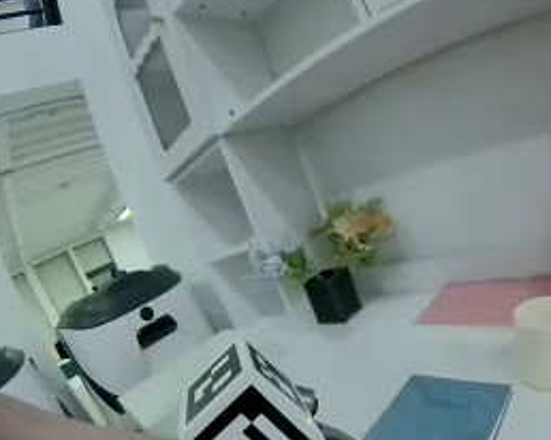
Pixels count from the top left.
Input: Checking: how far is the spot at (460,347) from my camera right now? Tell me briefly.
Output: I'd estimate 16.4 in.
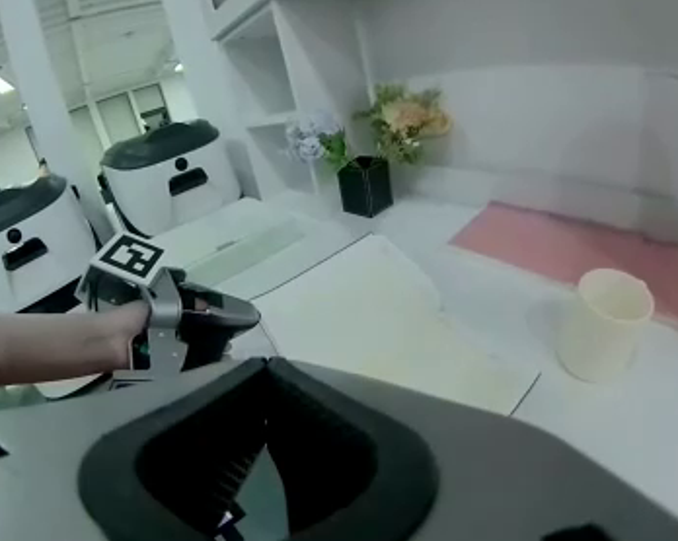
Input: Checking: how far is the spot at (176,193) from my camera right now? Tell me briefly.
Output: I'd estimate 38.9 in.
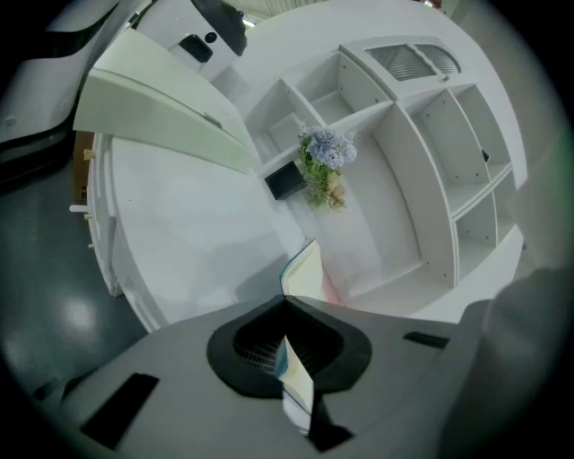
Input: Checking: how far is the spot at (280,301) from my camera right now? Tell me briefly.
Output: I'd estimate 3.9 in.
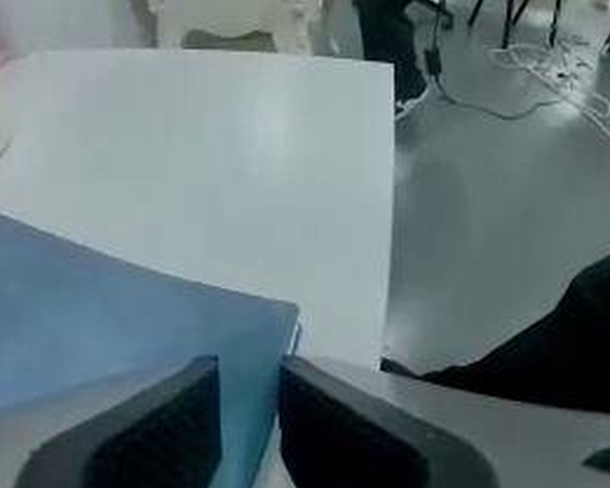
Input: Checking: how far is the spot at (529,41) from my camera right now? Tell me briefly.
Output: I'd estimate 74.9 in.
